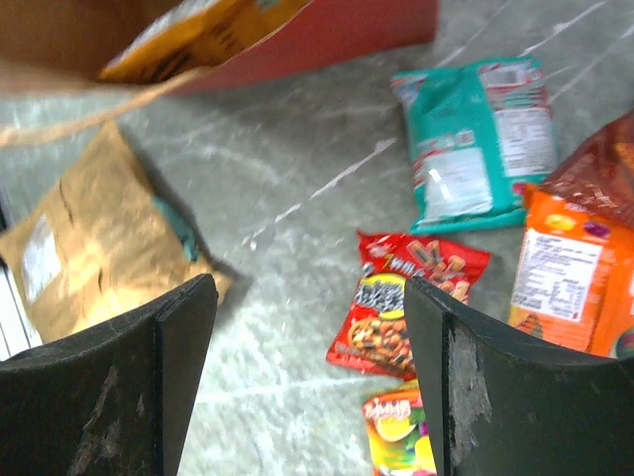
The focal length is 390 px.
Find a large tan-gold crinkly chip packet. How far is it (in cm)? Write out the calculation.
Position in the image: (97, 252)
Edges: (27, 314), (169, 208)
Span in pixels = sqrt((169 - 27)^2 + (314 - 208)^2) = 177 px
Real span: about 19.3 cm
Depth = focal length * real span / span in pixels = 390 * 19.3 / 177 = 42.5 cm
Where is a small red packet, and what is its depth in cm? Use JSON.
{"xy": [370, 342], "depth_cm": 32.5}
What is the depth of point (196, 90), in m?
0.440
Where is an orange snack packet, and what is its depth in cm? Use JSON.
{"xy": [573, 248], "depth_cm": 28.7}
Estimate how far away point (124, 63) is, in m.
0.302
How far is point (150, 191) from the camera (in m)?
0.409
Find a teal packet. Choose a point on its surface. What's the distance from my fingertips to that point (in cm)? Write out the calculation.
Where the fingertips would meet: at (316, 279), depth: about 14.9 cm
Teal packet: at (478, 121), depth: about 33.4 cm
Forward = object depth - fingertip depth = 33.4 - 14.9 = 18.5 cm
Right of the fingertips: about 13.6 cm
Down from the fingertips: about -11.5 cm
Distance = sqrt(forward^2 + right^2 + down^2) = sqrt(18.5^2 + 13.6^2 + (-11.5)^2) = 25.7 cm
